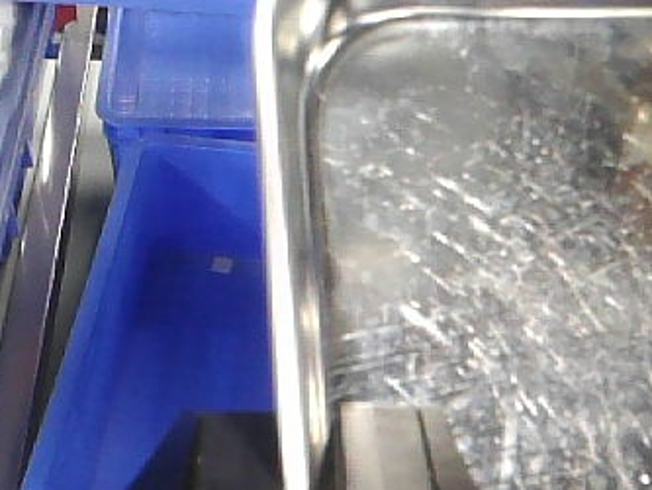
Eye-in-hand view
- Work out how far the spot at (161, 224) is from the spot at (374, 91). Answer in centimeters.
- 71.6 centimetres
- Work out how far the spot at (609, 51) is from the spot at (427, 328). Answer in centimeters.
- 7.2 centimetres
- Work out how far the spot at (427, 451) is from the spot at (529, 396). Answer in centimeters.
- 6.5 centimetres
- Looking at this photo, what's the depth of the spot at (427, 328)? Answer in centimeters.
- 16.5 centimetres
- How far from the camera would you say the spot at (374, 91) is? Answer in centimeters.
- 18.2 centimetres
- Camera distance of the spot at (161, 224)? Answer in centimeters.
- 88.0 centimetres
